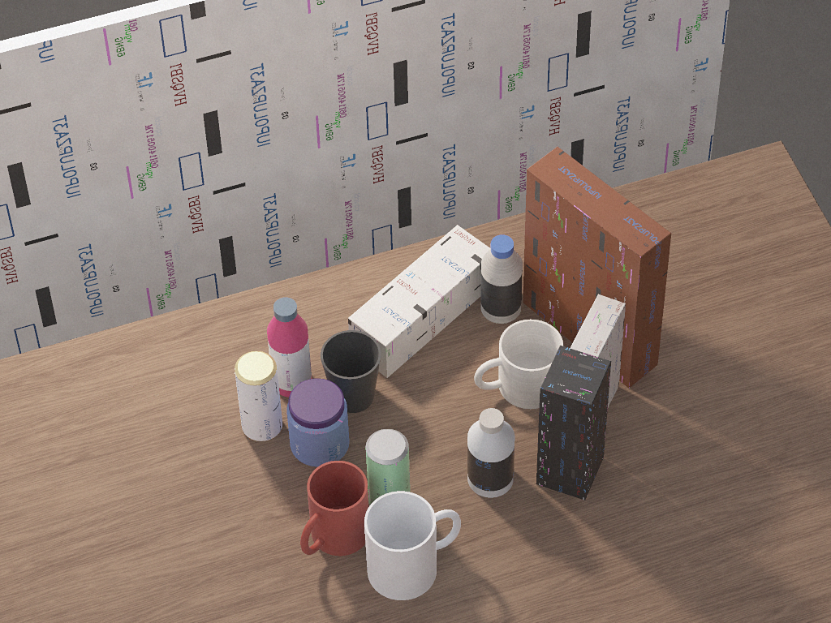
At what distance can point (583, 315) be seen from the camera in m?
3.270

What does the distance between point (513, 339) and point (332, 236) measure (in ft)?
1.799

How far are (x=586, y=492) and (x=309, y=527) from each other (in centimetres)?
36.4

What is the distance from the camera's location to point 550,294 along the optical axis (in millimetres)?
3303

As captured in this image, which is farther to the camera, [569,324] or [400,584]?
[569,324]

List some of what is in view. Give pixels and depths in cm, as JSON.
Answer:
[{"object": "mug", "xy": [523, 362], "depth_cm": 331.5}]

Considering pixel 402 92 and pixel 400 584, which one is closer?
pixel 400 584

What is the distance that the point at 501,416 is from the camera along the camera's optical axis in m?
3.103

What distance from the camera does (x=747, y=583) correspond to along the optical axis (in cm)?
311.0

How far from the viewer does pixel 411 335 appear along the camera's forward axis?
3.291 m

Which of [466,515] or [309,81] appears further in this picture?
[309,81]

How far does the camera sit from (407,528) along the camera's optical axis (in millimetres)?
3126

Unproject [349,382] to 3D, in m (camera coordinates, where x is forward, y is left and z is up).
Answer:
(3.202, 0.084, -0.091)

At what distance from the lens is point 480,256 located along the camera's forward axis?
10.946 ft

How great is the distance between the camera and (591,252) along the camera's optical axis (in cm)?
315.6

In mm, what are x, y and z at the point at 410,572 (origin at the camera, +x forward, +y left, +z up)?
(3053, 6, -318)

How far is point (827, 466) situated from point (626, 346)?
0.298 m

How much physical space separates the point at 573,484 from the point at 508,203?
75.8 cm
